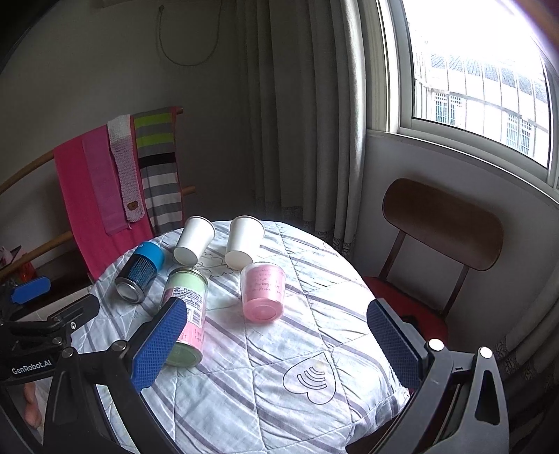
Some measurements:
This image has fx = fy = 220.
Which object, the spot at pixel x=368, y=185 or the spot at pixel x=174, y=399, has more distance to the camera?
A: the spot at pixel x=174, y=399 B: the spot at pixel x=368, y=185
B
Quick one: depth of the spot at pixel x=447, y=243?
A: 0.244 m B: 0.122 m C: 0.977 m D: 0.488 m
D
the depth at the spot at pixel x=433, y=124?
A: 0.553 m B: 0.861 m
A
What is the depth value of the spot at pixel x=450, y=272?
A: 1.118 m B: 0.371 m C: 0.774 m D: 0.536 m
D
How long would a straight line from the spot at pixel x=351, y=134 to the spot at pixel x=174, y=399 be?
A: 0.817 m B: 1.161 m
A
